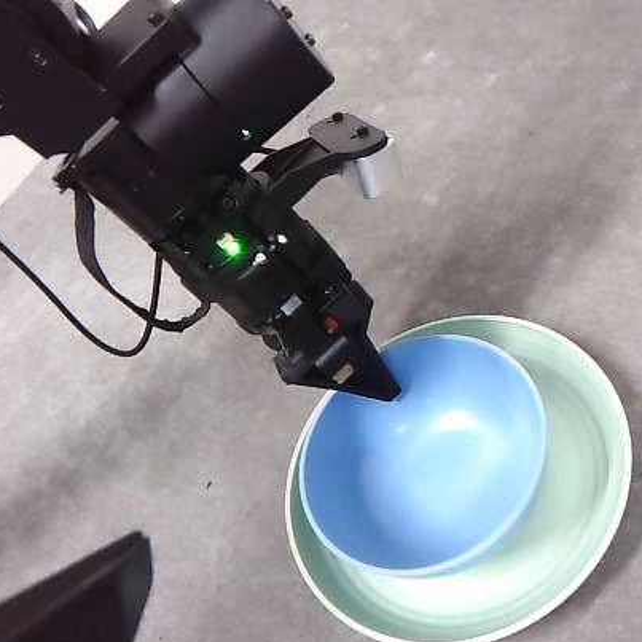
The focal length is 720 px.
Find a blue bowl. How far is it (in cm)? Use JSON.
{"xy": [413, 481], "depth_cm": 41.2}
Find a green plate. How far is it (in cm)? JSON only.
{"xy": [477, 604], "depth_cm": 37.2}
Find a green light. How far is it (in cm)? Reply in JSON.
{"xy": [230, 246], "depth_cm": 31.1}
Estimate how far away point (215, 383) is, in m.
0.524
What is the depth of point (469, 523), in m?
0.385
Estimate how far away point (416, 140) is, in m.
0.587
